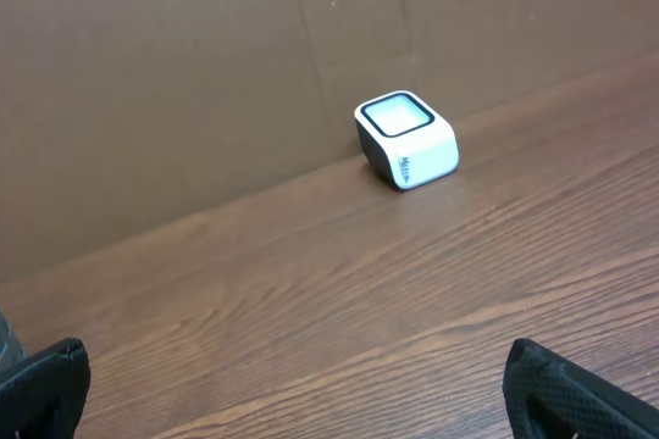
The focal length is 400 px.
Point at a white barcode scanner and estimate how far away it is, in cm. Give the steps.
Position in the image: (405, 133)
Edges: (366, 154), (447, 121)
Apparent size = √((447 - 366)² + (154 - 121)²) = 87 px
True size ≈ 11.0 cm
Depth = focal length × true size / apparent size = 400 × 11.0 / 87 = 50.6 cm
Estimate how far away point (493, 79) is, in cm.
62.9
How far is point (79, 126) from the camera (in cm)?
56.0
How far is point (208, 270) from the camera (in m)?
0.473
